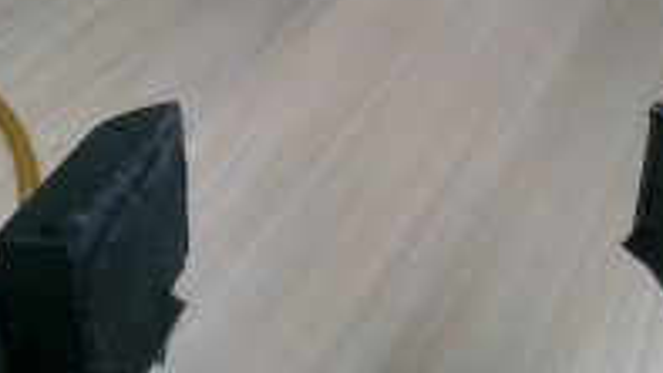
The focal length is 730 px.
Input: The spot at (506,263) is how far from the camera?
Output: 21.1 cm
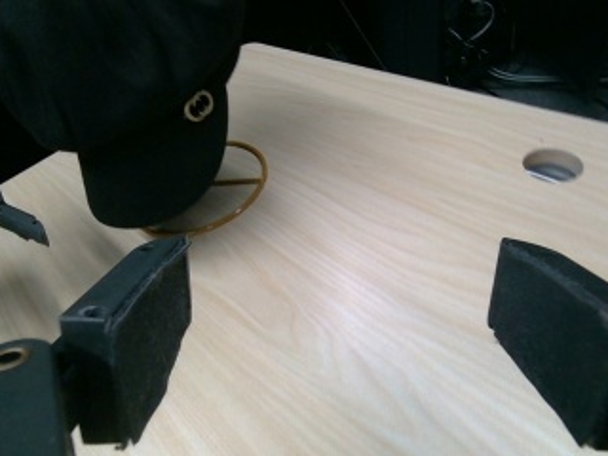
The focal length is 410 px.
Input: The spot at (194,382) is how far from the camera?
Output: 30.4 cm
